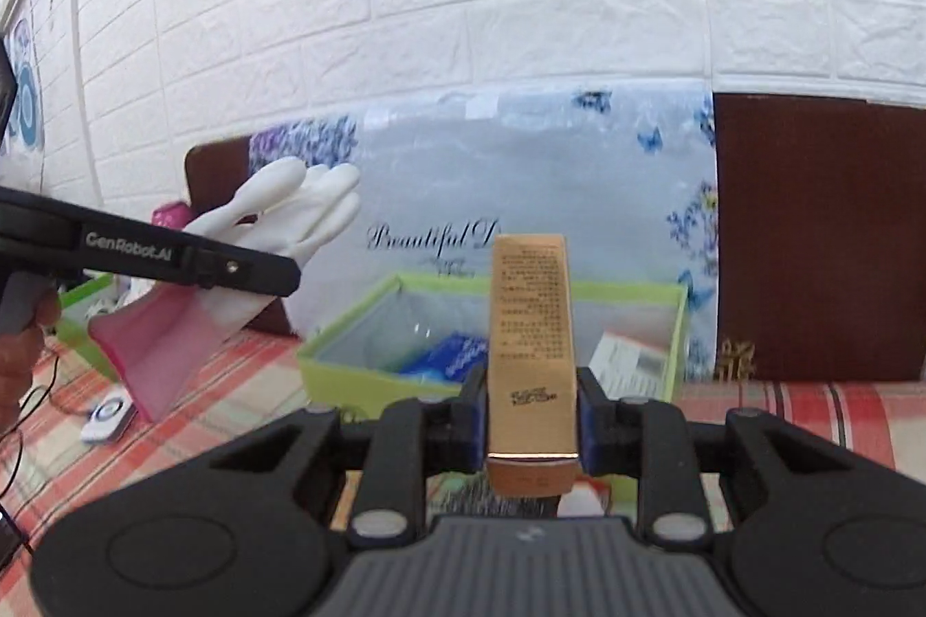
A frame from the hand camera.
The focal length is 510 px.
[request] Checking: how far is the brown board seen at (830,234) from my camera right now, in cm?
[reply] about 34.8cm
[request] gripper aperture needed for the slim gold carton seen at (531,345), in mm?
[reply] about 22mm
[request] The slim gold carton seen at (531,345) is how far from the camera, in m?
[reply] about 0.134m
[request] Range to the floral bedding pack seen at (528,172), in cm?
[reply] about 41.2cm
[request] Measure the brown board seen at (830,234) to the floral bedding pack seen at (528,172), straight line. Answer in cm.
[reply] about 24.9cm
